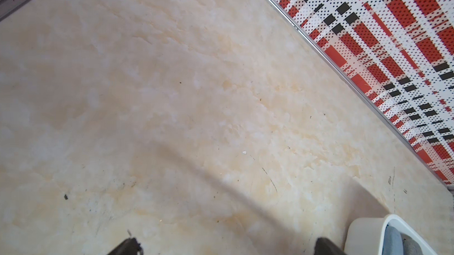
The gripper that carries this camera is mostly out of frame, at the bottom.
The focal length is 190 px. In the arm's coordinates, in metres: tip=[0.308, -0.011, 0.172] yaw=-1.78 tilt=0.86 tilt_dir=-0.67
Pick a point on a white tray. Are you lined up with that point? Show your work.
White tray: pixel (363, 229)
Going straight down, the gripper lands at: (166, 220)
Error right in the picture: about 0.342 m
Error up in the picture: about -0.027 m
Picture right, in the arm's axes = (cos(yaw), sin(yaw)) = (cos(-1.78), sin(-1.78)) = (-0.208, -0.978)
Picture up, in the arm's axes = (-sin(yaw), cos(yaw)) = (0.978, -0.208)
Move = error right * picture right + error up * picture up = 0.342 * (-0.208, -0.978) + (-0.027) * (0.978, -0.208) = (-0.098, -0.329) m
New position = tip + move = (0.308, -0.011) + (-0.098, -0.329) = (0.210, -0.340) m
Length of the move = sqrt((-0.098)^2 + (-0.329)^2) = 0.343 m
Lined up (within 0.02 m)? 0.343 >= 0.02, so no
